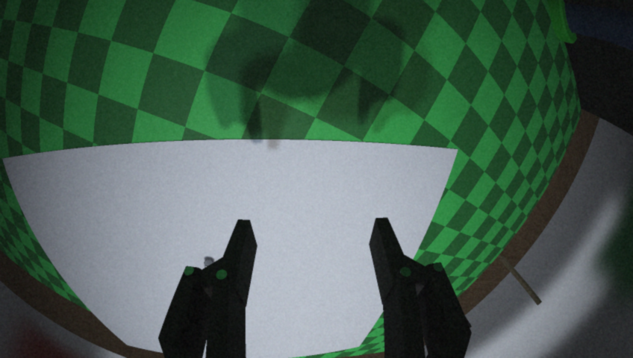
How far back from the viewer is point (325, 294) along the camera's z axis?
0.849 ft

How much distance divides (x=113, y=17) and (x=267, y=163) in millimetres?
164

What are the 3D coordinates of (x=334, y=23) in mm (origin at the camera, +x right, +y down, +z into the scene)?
(12, -100, 124)

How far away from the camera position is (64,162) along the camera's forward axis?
117mm

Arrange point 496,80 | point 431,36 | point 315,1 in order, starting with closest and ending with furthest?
point 315,1 < point 431,36 < point 496,80

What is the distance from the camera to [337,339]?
351mm

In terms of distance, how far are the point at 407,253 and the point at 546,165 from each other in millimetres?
306

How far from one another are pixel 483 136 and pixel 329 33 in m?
0.184

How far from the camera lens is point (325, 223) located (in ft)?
0.658

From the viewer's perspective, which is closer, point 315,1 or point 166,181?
point 315,1

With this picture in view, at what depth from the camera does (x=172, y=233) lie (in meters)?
0.174

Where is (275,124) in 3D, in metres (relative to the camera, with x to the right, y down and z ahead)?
(-0.027, -0.037, 0.150)

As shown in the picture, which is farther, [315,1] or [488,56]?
[488,56]

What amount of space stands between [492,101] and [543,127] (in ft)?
0.516

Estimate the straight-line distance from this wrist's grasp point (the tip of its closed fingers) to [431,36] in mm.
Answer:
164

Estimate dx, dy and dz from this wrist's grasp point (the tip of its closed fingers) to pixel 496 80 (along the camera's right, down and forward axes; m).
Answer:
(0.180, -0.125, 0.048)

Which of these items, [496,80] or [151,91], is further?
[496,80]

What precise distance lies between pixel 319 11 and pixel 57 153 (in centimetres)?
25.1

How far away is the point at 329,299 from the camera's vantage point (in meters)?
0.267

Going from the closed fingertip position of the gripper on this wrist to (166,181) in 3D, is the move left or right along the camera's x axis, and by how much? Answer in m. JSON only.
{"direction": "left", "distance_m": 0.114}

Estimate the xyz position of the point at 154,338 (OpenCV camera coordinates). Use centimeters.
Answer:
(-29.3, 28.9, 27.2)

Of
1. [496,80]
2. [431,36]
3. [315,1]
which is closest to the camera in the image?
[315,1]

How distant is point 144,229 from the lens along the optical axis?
167 mm

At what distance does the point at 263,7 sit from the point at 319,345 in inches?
19.12

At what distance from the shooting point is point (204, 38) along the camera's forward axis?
0.370 feet

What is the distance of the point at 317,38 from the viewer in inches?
5.02
